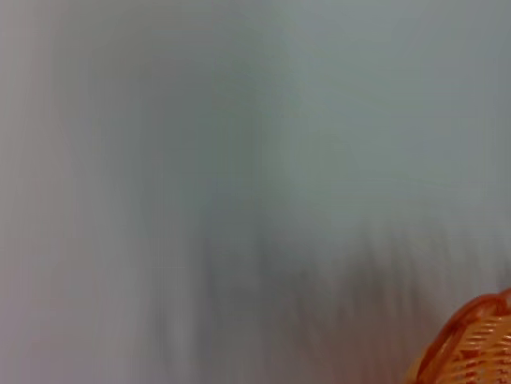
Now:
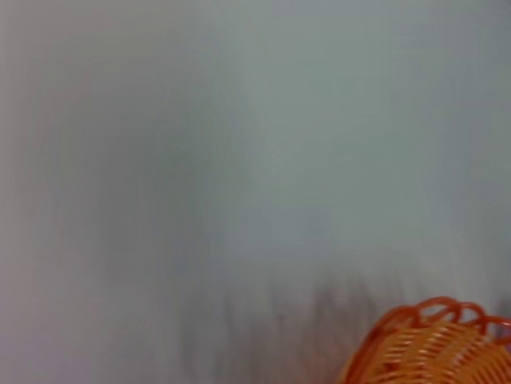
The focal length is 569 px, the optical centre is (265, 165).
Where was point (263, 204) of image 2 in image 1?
[282, 159]
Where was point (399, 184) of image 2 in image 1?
[429, 133]
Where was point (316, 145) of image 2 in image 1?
[341, 94]
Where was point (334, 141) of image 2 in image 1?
[360, 90]
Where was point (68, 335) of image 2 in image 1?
[78, 298]
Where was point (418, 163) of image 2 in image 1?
[452, 110]
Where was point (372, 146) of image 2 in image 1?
[401, 93]
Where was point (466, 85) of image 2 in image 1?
[509, 22]
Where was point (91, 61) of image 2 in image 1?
[97, 8]
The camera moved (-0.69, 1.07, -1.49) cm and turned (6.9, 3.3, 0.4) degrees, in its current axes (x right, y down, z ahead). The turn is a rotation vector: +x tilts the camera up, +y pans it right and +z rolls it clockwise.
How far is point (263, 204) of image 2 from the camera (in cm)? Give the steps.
Match in image 1: (282, 159)
Lens distortion: small
Without the rotation = (282, 159) rotated by (-6.9, -3.3, -0.4) degrees = (249, 228)
Disparity in y = 228 - 204 = 24 px
Pixels from centre = 228 - 165 = 63 px
Depth = (focal length * move down - pixels from centre * move ahead) / disparity = (569 * 1.07 - 63 * (-1.49)) / 24 = (608.83 - (-93.87)) / 24 = 702.7 / 24 = 29.3 cm
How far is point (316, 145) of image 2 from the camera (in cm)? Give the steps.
Match in image 1: (341, 94)
Lens distortion: small
Without the rotation = (341, 94) rotated by (-6.9, -3.3, -0.4) degrees = (307, 163)
Disparity in y = 163 - 145 = 18 px
Pixels from centre = 163 - 165 = -2 px
Depth = (focal length * move down - pixels from centre * move ahead) / disparity = (569 * 1.07 - (-2) * (-1.49)) / 18 = (608.83 - 2.98) / 18 = 605.85 / 18 = 33.7 cm
